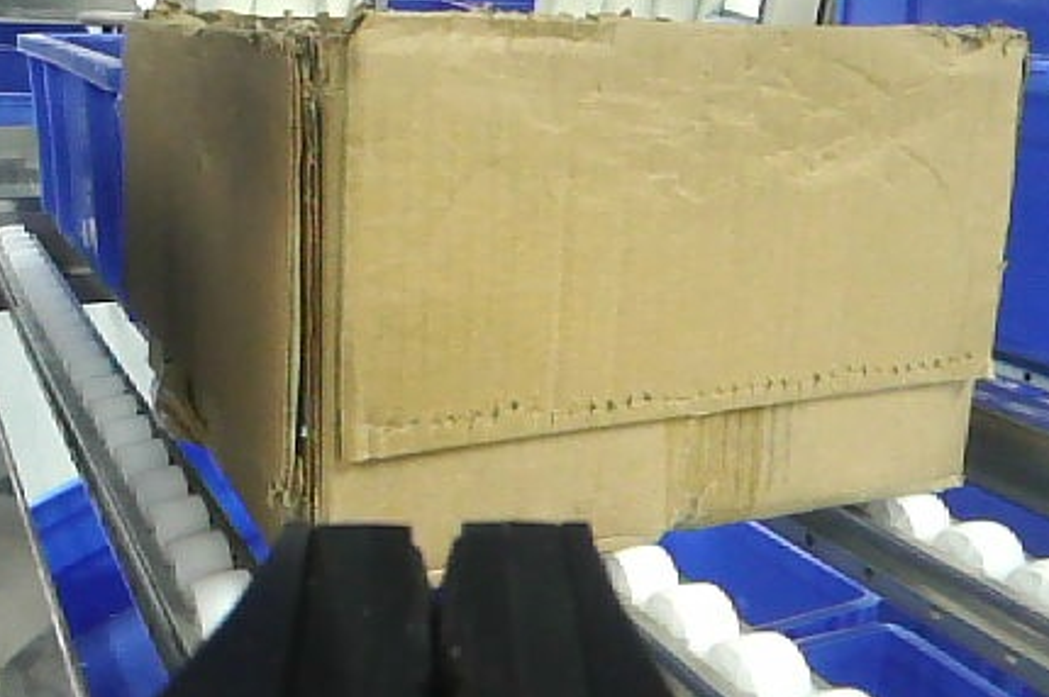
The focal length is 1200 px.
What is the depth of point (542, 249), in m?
0.412
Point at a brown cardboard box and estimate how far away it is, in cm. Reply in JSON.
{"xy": [640, 276], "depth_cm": 42.7}
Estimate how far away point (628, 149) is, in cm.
41.8
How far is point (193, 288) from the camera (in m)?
0.513
